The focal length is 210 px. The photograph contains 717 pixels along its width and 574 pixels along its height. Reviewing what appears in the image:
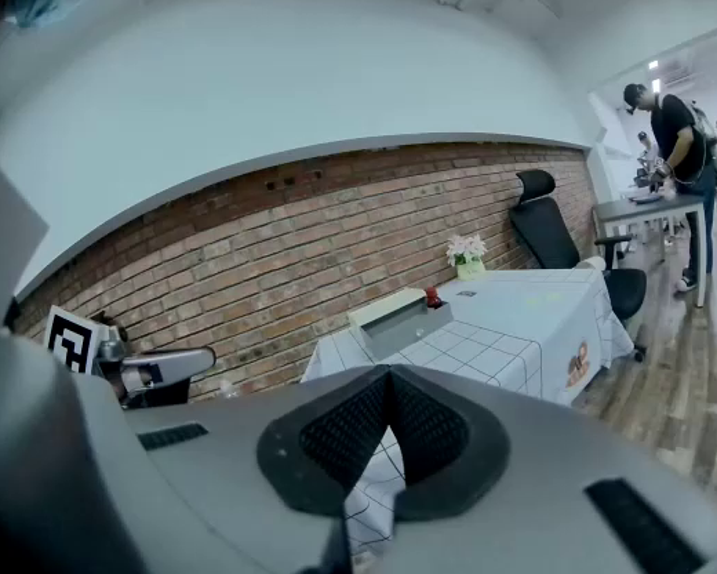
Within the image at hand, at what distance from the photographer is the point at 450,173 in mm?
920

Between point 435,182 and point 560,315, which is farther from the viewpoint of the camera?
point 435,182

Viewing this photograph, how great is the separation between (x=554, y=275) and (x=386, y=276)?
63.8 cm

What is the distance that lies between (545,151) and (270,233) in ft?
7.03

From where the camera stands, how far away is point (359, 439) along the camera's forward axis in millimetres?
85

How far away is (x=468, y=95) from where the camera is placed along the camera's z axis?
76.7 cm

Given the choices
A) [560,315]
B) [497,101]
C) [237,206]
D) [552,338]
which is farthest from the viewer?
[497,101]

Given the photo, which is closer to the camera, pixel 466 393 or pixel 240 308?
pixel 466 393

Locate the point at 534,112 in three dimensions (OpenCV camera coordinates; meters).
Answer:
(1.282, -1.299, 0.906)

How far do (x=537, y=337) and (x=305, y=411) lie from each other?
44.5 centimetres

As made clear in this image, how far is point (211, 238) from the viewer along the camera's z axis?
2.381 ft

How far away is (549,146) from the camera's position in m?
1.13

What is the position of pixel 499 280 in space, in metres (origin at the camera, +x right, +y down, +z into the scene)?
(0.532, -0.015, 0.682)

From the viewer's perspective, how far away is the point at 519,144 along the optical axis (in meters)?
1.03

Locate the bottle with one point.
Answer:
(432, 297)

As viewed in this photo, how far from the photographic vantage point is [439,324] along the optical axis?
1.765ft

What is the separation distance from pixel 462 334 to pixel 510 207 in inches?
42.32

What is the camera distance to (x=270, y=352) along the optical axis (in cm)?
79.9

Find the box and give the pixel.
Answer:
[407, 316]
